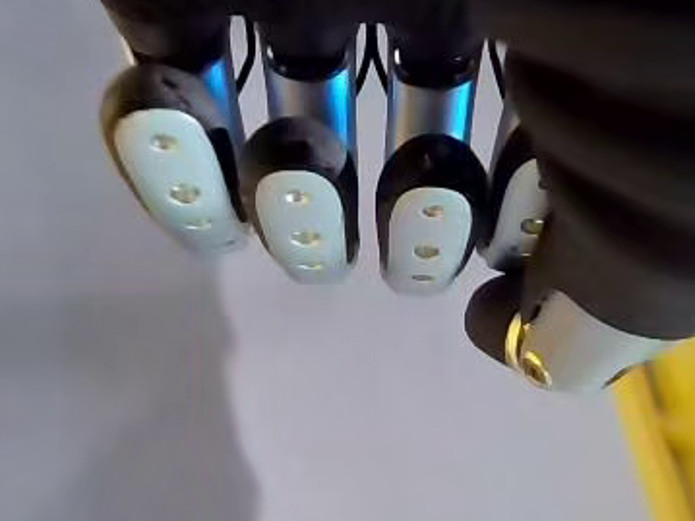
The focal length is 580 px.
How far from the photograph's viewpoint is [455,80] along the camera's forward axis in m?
0.110

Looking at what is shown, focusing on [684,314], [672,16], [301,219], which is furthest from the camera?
[301,219]

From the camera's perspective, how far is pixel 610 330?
3.40 inches

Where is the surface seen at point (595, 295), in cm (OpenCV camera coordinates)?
(3.6, 0.5, 8.2)

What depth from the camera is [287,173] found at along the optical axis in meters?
0.104

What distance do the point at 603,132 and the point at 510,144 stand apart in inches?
1.26

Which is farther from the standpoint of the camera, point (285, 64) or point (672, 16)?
point (285, 64)

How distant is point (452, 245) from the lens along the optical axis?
10.9 centimetres

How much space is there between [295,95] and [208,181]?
1.17 inches

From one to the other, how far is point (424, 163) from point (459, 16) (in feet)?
0.088

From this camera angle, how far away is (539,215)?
0.096 metres

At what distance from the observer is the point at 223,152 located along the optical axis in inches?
4.56

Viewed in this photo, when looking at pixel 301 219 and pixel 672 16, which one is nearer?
pixel 672 16

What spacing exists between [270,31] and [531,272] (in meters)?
0.057

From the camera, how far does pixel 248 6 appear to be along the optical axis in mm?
86

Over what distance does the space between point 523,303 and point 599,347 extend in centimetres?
1.7

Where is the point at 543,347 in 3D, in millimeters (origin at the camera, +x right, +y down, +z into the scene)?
(35, 16, 101)

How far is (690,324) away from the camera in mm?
77

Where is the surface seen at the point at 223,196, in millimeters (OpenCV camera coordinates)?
(-24, -12, 124)

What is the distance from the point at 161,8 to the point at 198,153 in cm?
3.0

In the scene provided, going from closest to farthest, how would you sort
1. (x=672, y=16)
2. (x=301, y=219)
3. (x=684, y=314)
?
(x=672, y=16) < (x=684, y=314) < (x=301, y=219)

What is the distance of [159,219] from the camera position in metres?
0.133
